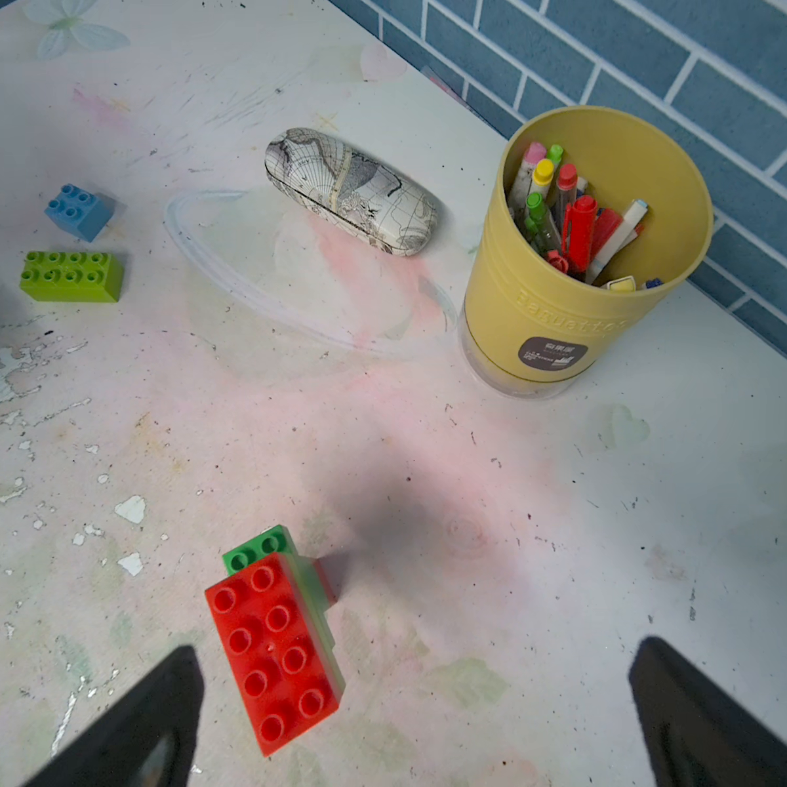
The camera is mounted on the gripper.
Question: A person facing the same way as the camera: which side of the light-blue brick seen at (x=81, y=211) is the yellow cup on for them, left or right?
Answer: right

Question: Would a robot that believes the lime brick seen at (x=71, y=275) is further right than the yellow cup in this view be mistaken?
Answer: yes

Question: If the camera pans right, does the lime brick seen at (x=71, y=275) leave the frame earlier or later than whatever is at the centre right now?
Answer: earlier

